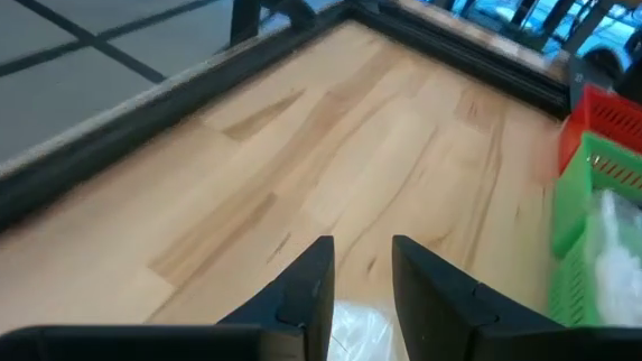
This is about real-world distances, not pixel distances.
As the crow flies, pixel column 166, row 156 to pixel column 371, row 225 is 15.6 cm.
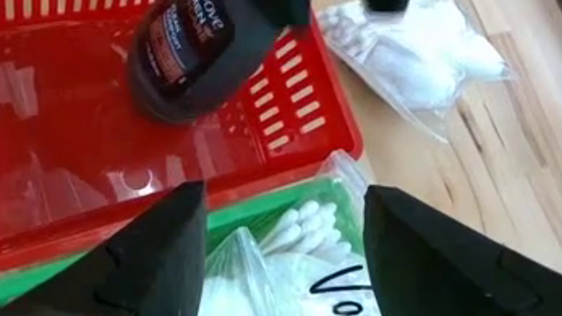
As the crow flies, pixel column 78, row 55 to pixel column 4, row 190 is 6.6 cm.
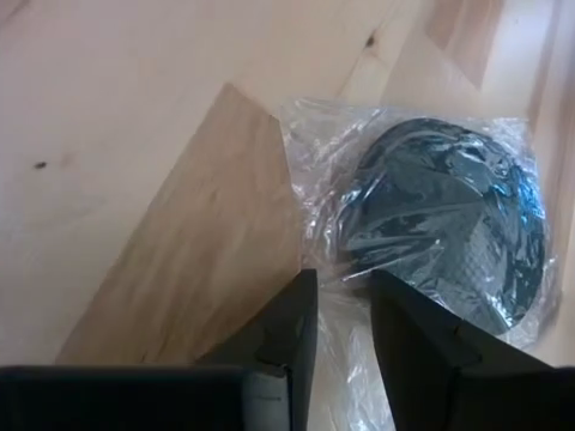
As the crow flies, pixel column 131, row 301 to pixel column 427, row 218 is 9.0 cm.
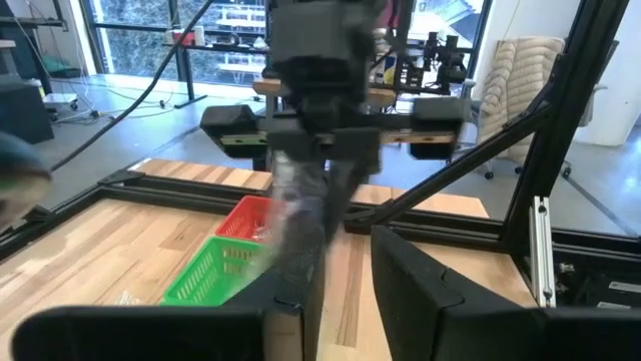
As the crow flies, pixel column 476, row 67 to pixel column 363, row 190 is 365.3 cm.
